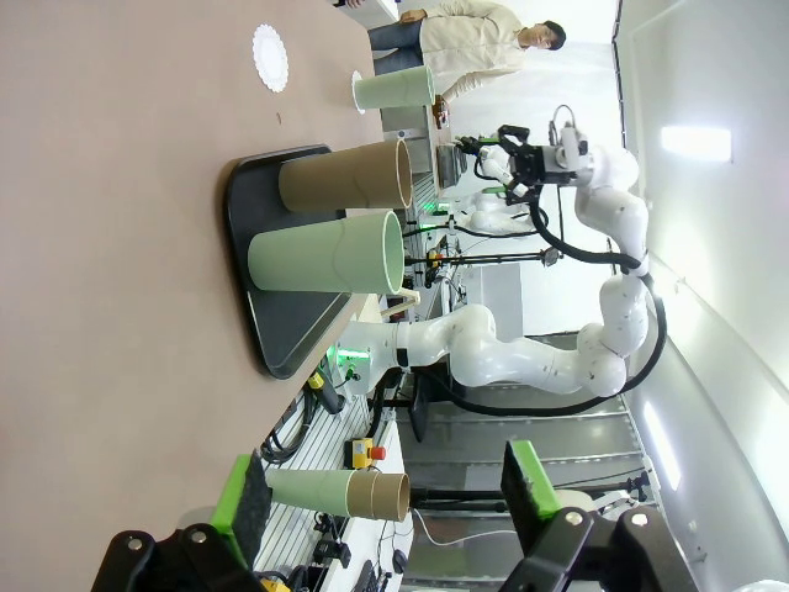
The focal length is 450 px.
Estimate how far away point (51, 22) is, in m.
0.194
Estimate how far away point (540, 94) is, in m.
2.898
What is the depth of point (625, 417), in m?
3.865
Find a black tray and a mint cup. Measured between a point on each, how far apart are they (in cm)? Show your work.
Black tray: pixel (289, 321), depth: about 59.8 cm
Mint cup: pixel (354, 253), depth: about 41.6 cm
Gap in the image plane: about 12.5 cm
Depth gap = 59.8 - 41.6 = 18.2 cm
Total distance = sqrt(gap in the image plane^2 + depth gap^2) = sqrt(12.5^2 + 18.2^2) = 22.1 cm
